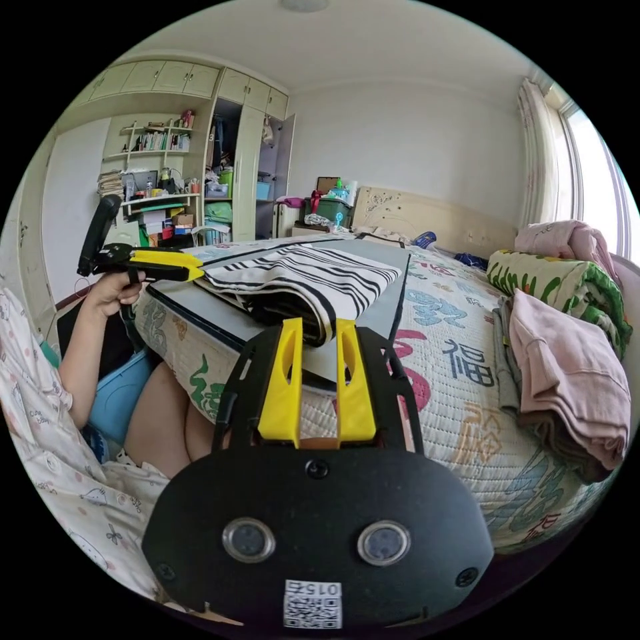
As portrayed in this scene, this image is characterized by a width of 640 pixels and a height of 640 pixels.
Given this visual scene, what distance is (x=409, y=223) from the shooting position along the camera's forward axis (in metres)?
2.701

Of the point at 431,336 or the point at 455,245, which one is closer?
the point at 431,336

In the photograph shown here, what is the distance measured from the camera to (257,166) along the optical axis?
2.910 meters

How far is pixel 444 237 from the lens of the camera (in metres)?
2.515

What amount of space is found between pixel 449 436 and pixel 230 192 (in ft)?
13.735

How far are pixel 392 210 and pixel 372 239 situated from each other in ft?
3.707

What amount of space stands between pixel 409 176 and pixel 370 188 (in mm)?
750

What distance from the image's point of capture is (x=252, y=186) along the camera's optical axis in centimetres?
308.8

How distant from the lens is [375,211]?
2876 millimetres

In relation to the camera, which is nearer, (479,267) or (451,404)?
(451,404)

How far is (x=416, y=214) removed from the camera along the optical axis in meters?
2.603

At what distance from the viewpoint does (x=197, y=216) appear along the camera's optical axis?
2549 mm

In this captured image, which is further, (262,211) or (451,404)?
(262,211)

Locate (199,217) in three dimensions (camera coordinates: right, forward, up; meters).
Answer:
(-2.049, 2.582, 1.868)

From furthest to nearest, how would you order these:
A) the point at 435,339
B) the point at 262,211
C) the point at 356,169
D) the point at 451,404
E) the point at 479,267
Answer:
the point at 262,211, the point at 356,169, the point at 479,267, the point at 435,339, the point at 451,404

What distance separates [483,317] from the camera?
0.511m

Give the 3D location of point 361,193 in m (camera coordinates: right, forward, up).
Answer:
(0.805, 2.878, 2.381)

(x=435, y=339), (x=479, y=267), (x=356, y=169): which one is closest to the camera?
(x=435, y=339)

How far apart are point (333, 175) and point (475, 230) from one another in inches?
109.52

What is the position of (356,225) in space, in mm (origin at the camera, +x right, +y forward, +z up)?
(703, 3069, 1799)

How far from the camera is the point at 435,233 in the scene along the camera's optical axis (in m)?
2.566

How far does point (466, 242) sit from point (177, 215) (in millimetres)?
4920

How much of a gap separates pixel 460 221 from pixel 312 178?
290.2 centimetres
